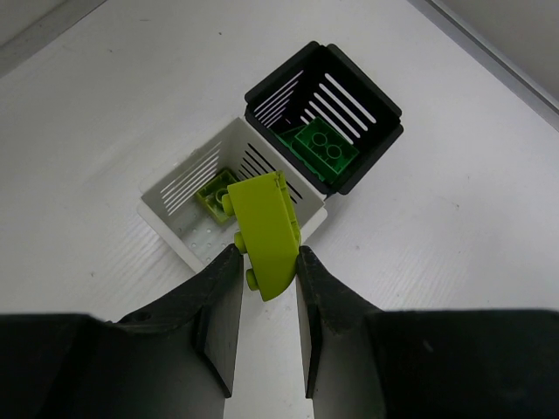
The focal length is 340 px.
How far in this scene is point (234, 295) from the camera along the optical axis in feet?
0.383

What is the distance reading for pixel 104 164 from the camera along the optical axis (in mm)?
280

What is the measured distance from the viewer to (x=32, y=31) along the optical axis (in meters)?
0.298

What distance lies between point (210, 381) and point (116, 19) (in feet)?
1.127

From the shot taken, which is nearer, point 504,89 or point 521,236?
point 521,236

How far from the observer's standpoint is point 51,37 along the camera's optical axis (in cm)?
30.1

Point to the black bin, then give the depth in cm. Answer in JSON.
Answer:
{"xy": [367, 96], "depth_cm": 23.4}

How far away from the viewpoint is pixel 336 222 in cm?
31.7

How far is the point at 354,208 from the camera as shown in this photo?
324mm

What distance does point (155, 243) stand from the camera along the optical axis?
276mm

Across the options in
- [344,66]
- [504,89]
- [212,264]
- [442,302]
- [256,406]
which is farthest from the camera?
[504,89]

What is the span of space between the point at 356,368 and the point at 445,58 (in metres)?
0.442

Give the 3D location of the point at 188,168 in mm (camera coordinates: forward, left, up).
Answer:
(204, 56, 28)

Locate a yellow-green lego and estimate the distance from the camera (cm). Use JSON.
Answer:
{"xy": [266, 231], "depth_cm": 12.8}

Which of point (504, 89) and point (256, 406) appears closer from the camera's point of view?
point (256, 406)

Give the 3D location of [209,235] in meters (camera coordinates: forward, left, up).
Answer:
(0.284, 0.061, -0.017)

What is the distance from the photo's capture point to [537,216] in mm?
375

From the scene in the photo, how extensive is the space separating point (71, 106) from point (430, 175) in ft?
1.120

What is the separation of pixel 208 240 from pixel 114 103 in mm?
144
